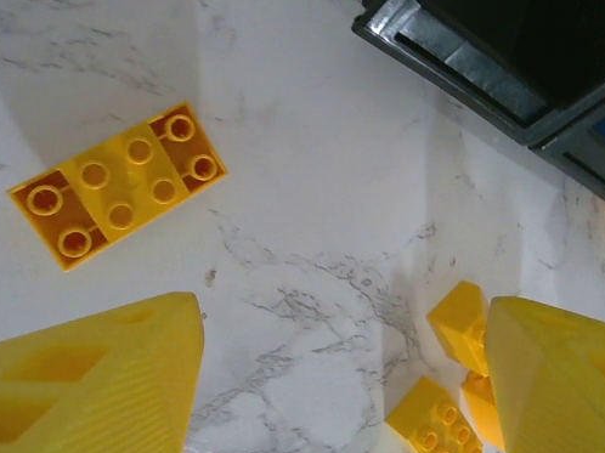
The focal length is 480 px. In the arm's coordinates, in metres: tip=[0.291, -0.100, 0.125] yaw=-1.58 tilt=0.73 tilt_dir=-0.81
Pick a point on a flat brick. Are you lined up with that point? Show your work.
Flat brick: at (119, 200)
Going straight down, the gripper lands at: (194, 235)
Error right in the picture ≈ -0.030 m
Error up in the picture ≈ 0.018 m
Picture right, in the arm's axes = (cos(yaw), sin(yaw)) = (cos(-1.58), sin(-1.58)) = (-0.009, -1.000)
Picture up, in the arm's axes = (-sin(yaw), cos(yaw)) = (1.000, -0.009)
Move = error right × picture right + error up × picture up = -0.030 × (-0.009, -1.000) + 0.018 × (1.000, -0.009) = (0.018, 0.030) m
New position = tip + move = (0.291, -0.100) + (0.018, 0.030) = (0.309, -0.070) m
Length of the move = √(0.018² + 0.030²) = 0.035 m
Lined up (within 0.02 m)? 0.035 ≥ 0.02, so no
